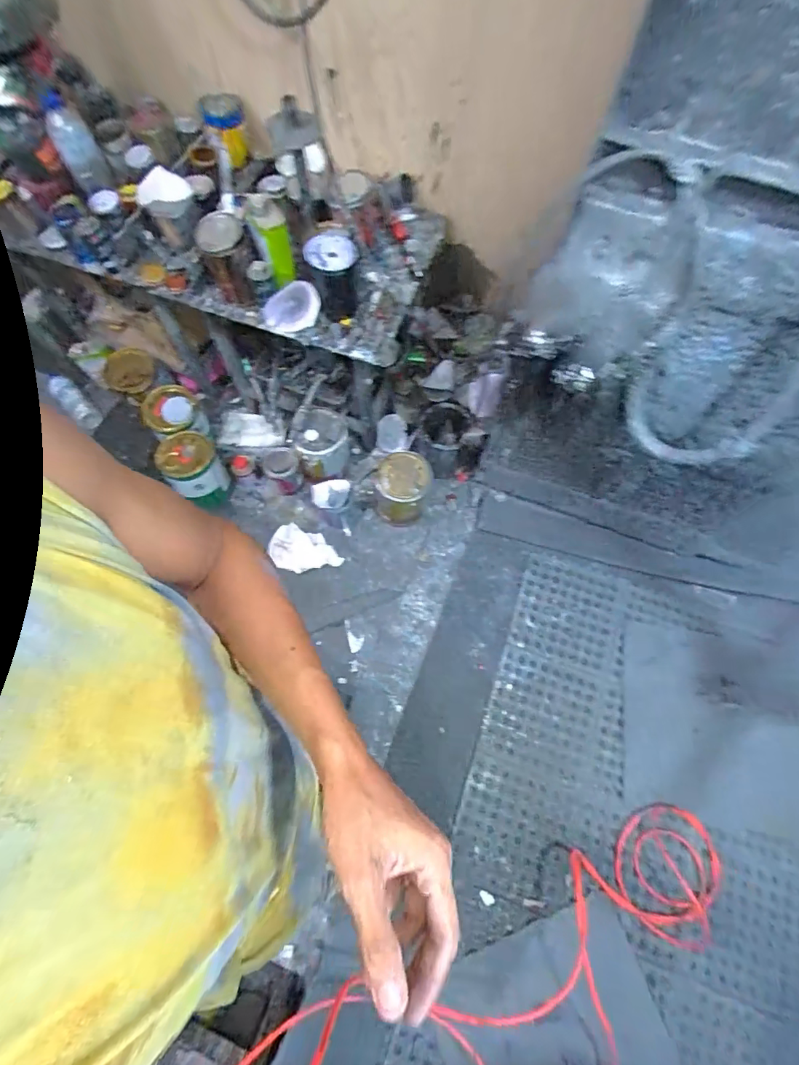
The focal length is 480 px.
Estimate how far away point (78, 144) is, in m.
1.018
